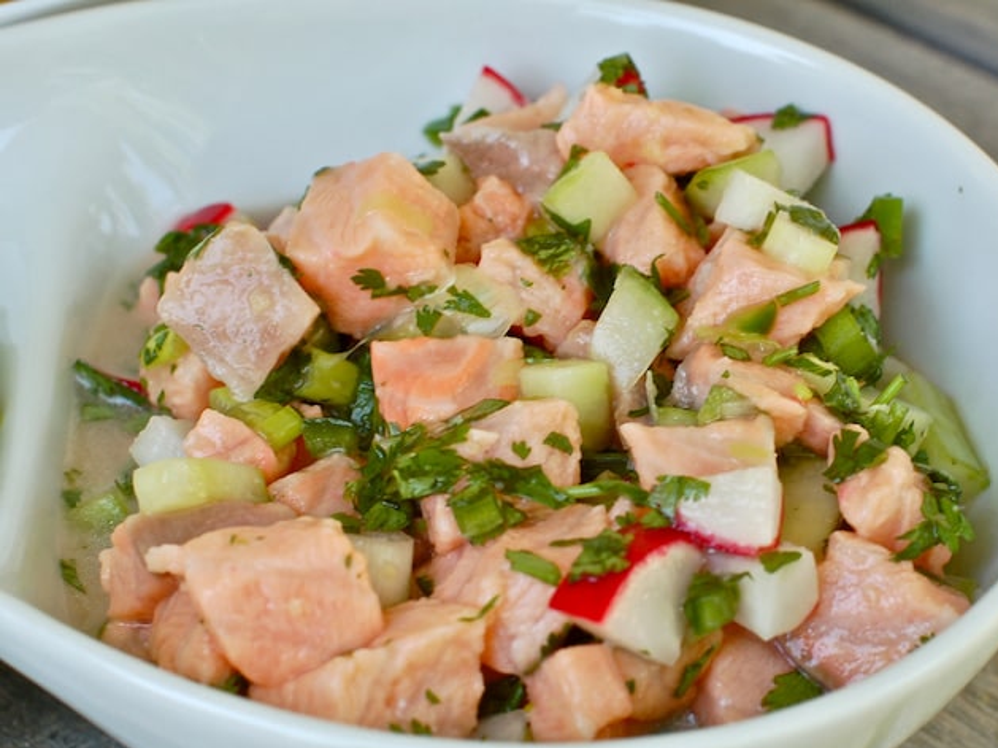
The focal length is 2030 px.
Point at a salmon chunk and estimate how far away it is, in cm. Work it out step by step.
Pixel: (276, 594)
Edge pixels: (146, 559), (381, 621)
Size in the image = √((381 - 146)² + (621 - 559)²) = 243 px
Physical size ≈ 3.0 cm
Distance from the camera = focal length × physical size / size in the image = 2030 × 3.0 / 243 = 25.1 cm
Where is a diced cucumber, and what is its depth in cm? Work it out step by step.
Pixel: (195, 483)
Edge pixels: (134, 485), (265, 481)
Size in the image = √((265 - 134)² + (485 - 481)²) = 131 px
Physical size ≈ 1.8 cm
Distance from the camera = focal length × physical size / size in the image = 2030 × 1.8 / 131 = 27.9 cm
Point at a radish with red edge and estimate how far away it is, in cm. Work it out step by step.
Pixel: (637, 596)
Edge pixels: (586, 629), (700, 551)
Size in the image = √((700 - 586)² + (629 - 551)²) = 138 px
Physical size ≈ 1.8 cm
Distance from the camera = focal length × physical size / size in the image = 2030 × 1.8 / 138 = 26.5 cm
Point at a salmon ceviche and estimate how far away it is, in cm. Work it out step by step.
Pixel: (530, 429)
Edge pixels: (67, 474), (943, 397)
Size in the image = √((943 - 67)² + (474 - 397)²) = 879 px
Physical size ≈ 12.5 cm
Distance from the camera = focal length × physical size / size in the image = 2030 × 12.5 / 879 = 28.9 cm
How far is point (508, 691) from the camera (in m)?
0.263
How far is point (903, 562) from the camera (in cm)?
27.1
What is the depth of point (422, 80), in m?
0.364
